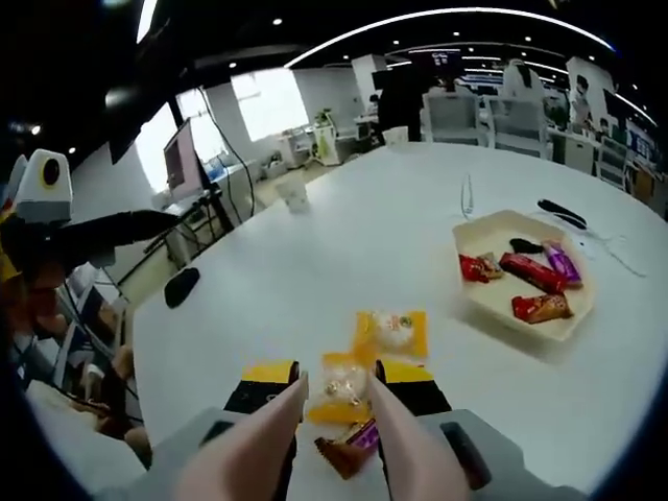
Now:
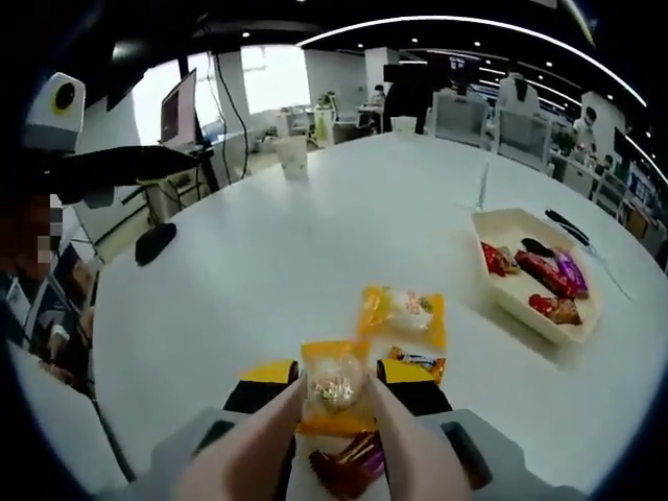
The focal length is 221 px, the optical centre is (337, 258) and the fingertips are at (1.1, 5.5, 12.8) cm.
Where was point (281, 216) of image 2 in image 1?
[287, 251]
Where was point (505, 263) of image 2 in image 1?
[487, 270]
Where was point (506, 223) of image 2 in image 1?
[492, 228]
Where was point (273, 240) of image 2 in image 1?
[283, 276]
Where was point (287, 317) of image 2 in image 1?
[297, 341]
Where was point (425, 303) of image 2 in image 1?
[406, 320]
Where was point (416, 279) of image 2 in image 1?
[405, 296]
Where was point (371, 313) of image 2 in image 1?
[361, 333]
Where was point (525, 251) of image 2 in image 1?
[512, 252]
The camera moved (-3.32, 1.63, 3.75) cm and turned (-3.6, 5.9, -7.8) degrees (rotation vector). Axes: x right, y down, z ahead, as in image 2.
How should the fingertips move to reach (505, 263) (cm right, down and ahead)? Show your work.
Match in image 1: (487, 270)
Lens distortion: too large to triangulate
Depth: about 18.5 cm
Right of the camera: about 17.9 cm
Down from the camera: about 0.5 cm
From the fingertips = (right, down, depth) - fingertips = (17.9, 0.5, 18.5) - (1.1, 5.5, 12.8) = (16.8, -5.0, 5.7) cm
Between the fingers? no
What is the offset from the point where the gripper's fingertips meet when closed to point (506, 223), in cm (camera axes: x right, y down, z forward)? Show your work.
Match in image 1: (492, 228)
Lens distortion: too large to triangulate
Depth: about 23.6 cm
Right of the camera: about 23.3 cm
Down from the camera: about -4.8 cm
From the fingertips = (right, down, depth) - fingertips = (23.3, -4.8, 23.6) - (1.1, 5.5, 12.8) = (22.2, -10.3, 10.8) cm
Between the fingers? no
